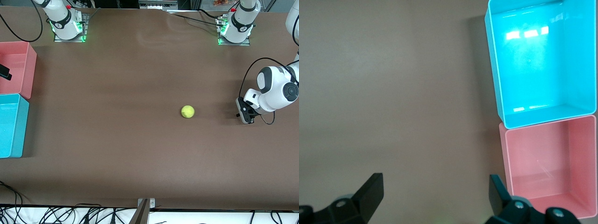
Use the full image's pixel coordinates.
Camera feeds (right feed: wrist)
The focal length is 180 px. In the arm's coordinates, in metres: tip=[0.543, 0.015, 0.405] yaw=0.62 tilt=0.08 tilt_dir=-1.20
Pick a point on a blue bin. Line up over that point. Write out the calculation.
Blue bin: pixel (495, 61)
Where the gripper would land: (447, 107)
Gap right in the image ~ 0.125 m
Gap up in the image ~ 0.129 m
Image right, in the arm's axes = (cos(yaw), sin(yaw)) = (cos(0.62), sin(0.62)) = (0.814, 0.581)
Image up, in the arm's axes = (-sin(yaw), cos(yaw)) = (-0.581, 0.814)
Move = gap right * image right + gap up * image up = 0.125 * (0.814, 0.581) + 0.129 * (-0.581, 0.814) = (0.027, 0.178) m
New position = tip + move = (0.543, 0.015) + (0.027, 0.178) = (0.570, 0.193) m
Length of the move = sqrt(0.027**2 + 0.178**2) = 0.180 m
Already lined up (within 0.02 m)? 0.180 >= 0.02, so no
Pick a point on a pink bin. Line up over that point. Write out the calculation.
Pink bin: pixel (508, 159)
Where the gripper would land: (447, 107)
Gap right in the image ~ 0.171 m
Gap up in the image ~ -0.138 m
Image right, in the arm's axes = (cos(yaw), sin(yaw)) = (cos(0.62), sin(0.62)) = (0.814, 0.581)
Image up, in the arm's axes = (-sin(yaw), cos(yaw)) = (-0.581, 0.814)
Move = gap right * image right + gap up * image up = 0.171 * (0.814, 0.581) + (-0.138) * (-0.581, 0.814) = (0.219, -0.013) m
New position = tip + move = (0.543, 0.015) + (0.219, -0.013) = (0.762, 0.002) m
Length of the move = sqrt(0.219**2 + (-0.013)**2) = 0.219 m
Already lined up (within 0.02 m)? 0.219 >= 0.02, so no
